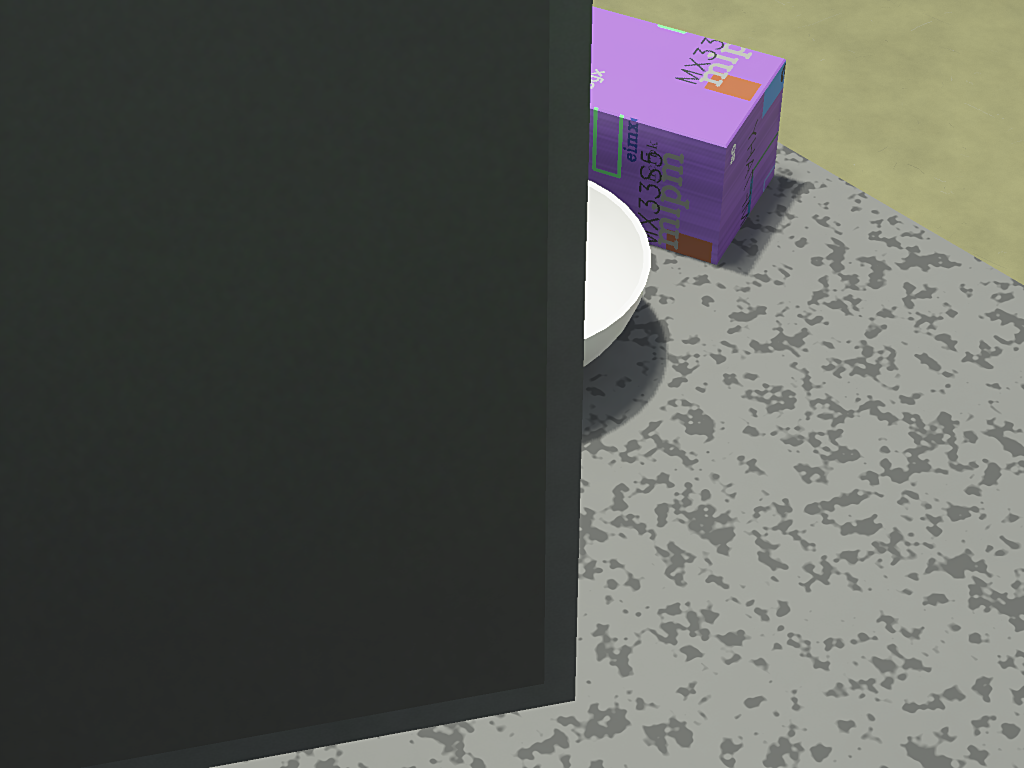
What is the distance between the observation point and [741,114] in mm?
901

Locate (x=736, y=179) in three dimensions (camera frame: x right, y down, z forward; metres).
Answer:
(0.100, -0.091, 0.917)

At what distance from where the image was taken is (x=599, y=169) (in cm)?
92.7

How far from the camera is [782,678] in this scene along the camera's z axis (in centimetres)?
76.6

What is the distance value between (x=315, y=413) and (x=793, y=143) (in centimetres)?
167.0

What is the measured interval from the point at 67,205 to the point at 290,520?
0.111 meters

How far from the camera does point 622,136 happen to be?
908mm

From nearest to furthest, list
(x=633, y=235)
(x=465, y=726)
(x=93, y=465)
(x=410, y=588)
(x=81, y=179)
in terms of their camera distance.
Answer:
(x=81, y=179), (x=93, y=465), (x=410, y=588), (x=465, y=726), (x=633, y=235)

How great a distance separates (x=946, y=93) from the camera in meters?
2.150

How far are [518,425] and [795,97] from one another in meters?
1.709

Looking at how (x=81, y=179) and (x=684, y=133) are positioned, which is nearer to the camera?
(x=81, y=179)

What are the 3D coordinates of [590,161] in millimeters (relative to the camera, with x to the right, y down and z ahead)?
(35, -100, 926)

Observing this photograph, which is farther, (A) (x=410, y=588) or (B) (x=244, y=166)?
(A) (x=410, y=588)

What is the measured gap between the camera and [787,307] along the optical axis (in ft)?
2.994

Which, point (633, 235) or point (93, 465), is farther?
point (633, 235)

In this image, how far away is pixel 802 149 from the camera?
2.084 meters

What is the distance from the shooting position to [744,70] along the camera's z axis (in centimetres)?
92.4

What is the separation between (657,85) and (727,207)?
63mm

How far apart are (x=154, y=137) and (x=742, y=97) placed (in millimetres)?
533

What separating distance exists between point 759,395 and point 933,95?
1.353m

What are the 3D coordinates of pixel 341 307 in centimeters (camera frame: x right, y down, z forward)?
(-3.7, -1.7, 45.3)

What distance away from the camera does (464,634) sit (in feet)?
1.777

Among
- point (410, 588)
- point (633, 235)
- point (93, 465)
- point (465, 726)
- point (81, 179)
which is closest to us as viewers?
point (81, 179)
